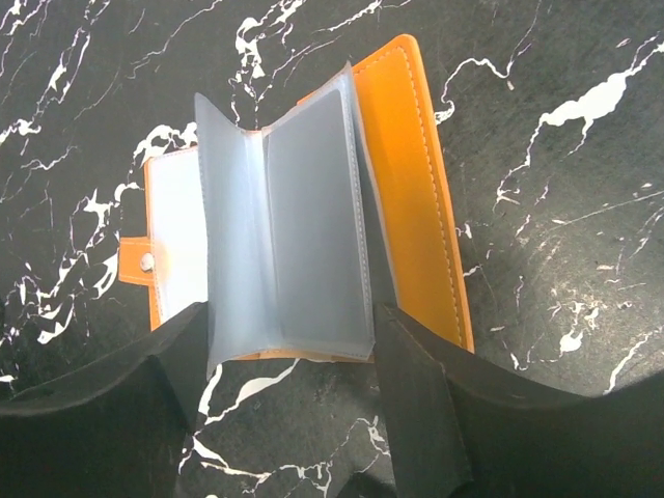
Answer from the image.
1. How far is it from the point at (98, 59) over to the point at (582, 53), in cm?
23.8
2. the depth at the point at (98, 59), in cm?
24.5
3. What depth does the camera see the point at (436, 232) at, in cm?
14.0
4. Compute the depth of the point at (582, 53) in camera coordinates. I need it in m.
0.167
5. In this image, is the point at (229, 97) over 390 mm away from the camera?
No.
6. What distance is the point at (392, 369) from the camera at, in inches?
4.5
